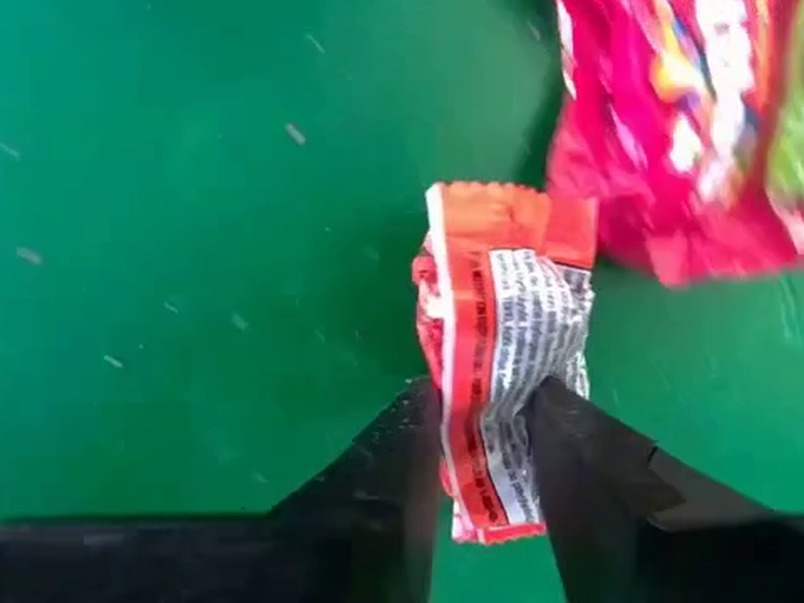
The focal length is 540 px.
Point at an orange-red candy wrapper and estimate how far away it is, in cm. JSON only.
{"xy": [505, 260], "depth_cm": 8.6}
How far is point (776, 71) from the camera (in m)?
0.10
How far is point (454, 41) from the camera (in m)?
0.10
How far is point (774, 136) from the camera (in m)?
0.10
